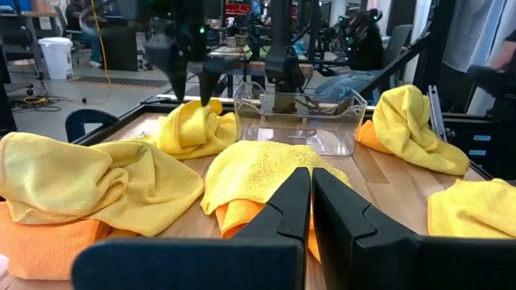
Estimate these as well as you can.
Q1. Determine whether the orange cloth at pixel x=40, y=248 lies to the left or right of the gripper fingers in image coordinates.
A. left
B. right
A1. A

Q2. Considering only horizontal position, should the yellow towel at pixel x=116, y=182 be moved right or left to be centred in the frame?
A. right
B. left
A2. A

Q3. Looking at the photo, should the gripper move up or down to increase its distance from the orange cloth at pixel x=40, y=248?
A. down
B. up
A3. B

